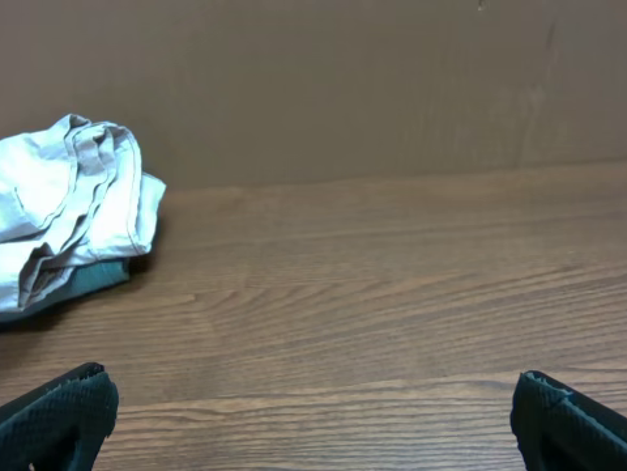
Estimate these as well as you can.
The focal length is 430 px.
**Work out how far point (73, 232) is from point (446, 28). Use cm. Round it. Leave out the unit.**
47

**Work out how far point (289, 157) is from point (209, 278). Use cm. Round it. Leave out the unit.**
24

**Work out how far point (554, 139) is from point (470, 122). Use cm. Round it. Leave out the unit.**
14

**camera to point (73, 232) longer than camera to point (446, 28)?**
no

